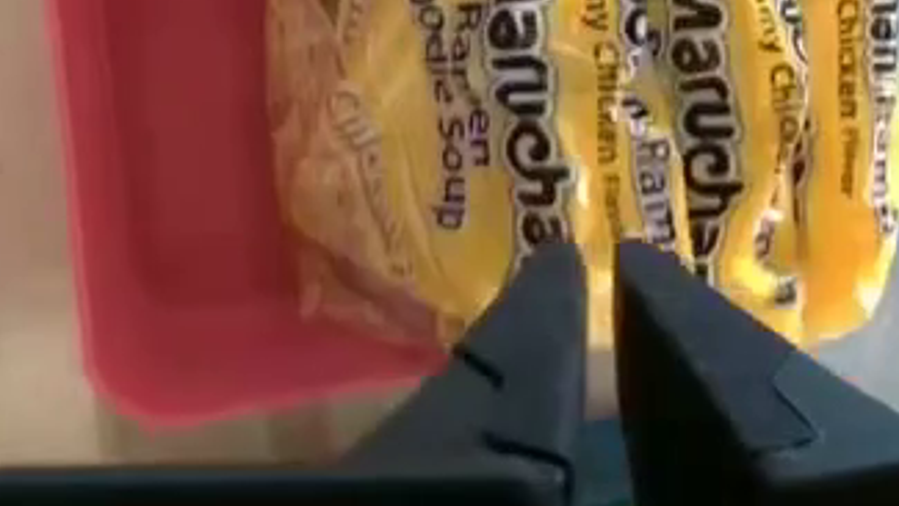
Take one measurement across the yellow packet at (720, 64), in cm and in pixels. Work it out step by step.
Actual size ≈ 3.2 cm
Edge pixels: (665, 72), (807, 54)
Size in the image = sqrt((807 - 665)^2 + (72 - 54)^2) = 143 px
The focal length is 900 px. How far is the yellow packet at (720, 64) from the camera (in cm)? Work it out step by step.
Depth = focal length * actual size / size in the image = 900 * 3.2 / 143 = 20.1 cm
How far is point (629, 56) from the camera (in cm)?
18.9
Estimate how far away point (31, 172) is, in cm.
23.0
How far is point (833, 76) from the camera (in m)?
0.20
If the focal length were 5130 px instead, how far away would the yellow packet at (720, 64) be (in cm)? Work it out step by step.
Depth = focal length * actual size / size in the image = 5130 * 3.2 / 143 = 114.8 cm
